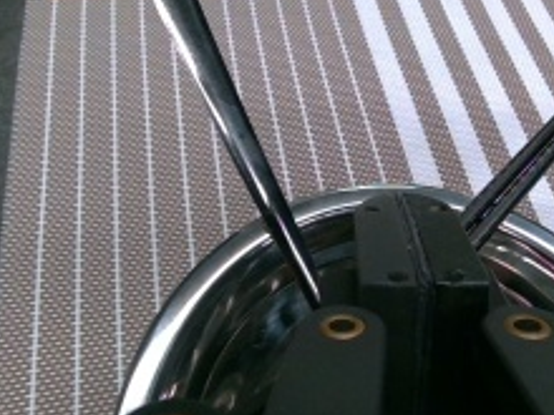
Prompt: Depth reading at the spot at column 290, row 293? Tell me briefly.
Response: Approximately 14.1 cm.

Prompt: Quick one: depth of the spot at column 237, row 127? Tell me briefly.
Response: About 13.4 cm from the camera.

Prompt: Distance between the spot at column 31, row 310 and the bowl at column 197, row 323 please
Tell me briefly.
Response: Looks like 9.7 cm.

Prompt: Determine the distance from the spot at column 316, row 222 to the spot at column 237, row 127. Tell me briefly.
Response: Just about 3.1 cm.

Prompt: Camera distance of the bowl at column 197, row 323? Tell me briefly.
Response: Roughly 12.0 cm.

Prompt: Judging from the image, how far is the spot at column 290, row 293 from the spot at column 94, row 353? Tell me briefly.
Response: It's about 7.9 cm.

Prompt: What's the depth of the spot at column 268, row 41 in this frame? Tell me briefly.
Response: Its depth is about 25.8 cm.

Prompt: How far away from the viewer does the spot at column 316, row 222 sit? Tell me briefly.
Response: Roughly 14.2 cm.

